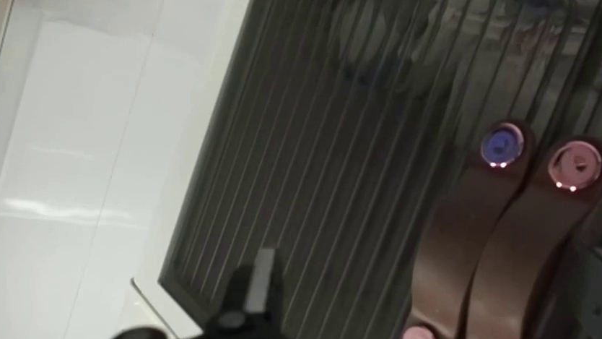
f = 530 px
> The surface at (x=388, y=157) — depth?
About 0.211 m.
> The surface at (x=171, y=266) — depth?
About 0.317 m.
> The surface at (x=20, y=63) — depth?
About 1.949 m.
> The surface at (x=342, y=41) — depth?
About 0.244 m.
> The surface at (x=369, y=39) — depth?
About 0.231 m.
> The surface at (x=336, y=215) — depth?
About 0.227 m.
